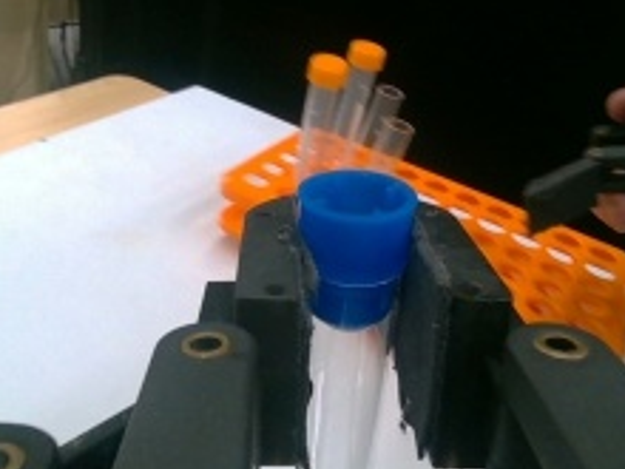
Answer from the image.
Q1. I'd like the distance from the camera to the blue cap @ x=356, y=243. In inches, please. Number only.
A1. 3.8

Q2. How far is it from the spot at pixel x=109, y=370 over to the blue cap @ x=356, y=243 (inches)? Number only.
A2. 9.3

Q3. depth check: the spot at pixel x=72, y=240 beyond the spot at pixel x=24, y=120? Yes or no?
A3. no

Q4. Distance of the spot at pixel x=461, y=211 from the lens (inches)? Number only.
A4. 15.9

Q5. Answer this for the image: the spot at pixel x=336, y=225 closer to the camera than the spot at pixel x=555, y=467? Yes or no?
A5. no

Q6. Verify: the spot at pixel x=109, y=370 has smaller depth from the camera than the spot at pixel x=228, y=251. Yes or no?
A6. yes

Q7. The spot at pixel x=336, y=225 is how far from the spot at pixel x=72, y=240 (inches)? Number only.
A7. 12.6

